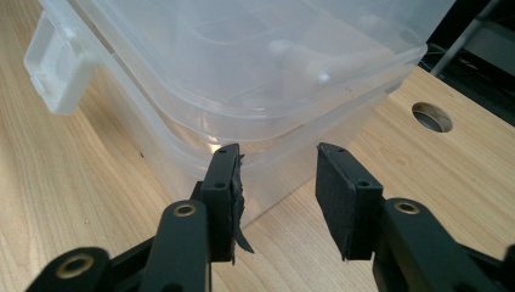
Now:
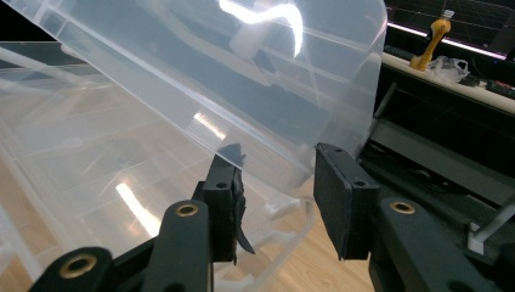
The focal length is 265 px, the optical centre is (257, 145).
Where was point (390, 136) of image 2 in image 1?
[493, 46]
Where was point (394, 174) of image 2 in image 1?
[483, 95]
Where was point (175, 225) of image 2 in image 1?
on the gripper
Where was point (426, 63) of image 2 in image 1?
out of view
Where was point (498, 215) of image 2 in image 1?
out of view
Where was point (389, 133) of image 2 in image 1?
[493, 41]
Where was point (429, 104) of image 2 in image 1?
out of view
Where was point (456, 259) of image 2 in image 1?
on the gripper
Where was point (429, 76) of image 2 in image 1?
out of view
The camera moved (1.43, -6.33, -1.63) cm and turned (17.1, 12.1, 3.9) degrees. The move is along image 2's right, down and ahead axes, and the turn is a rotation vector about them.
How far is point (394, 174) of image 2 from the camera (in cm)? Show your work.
In image 1: (483, 95)
Lens distortion: small
Without the rotation = (483, 95) rotated by (-17.1, -12.1, -3.9) degrees = (397, 165)
Shift in y = 165 − 174 = -9 px, too small to triangulate
Estimated depth ≈ 174.0 cm
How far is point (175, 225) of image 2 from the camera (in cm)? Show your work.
In image 1: it moves with the camera, so can't triangulate
Estimated depth ≈ 6.5 cm
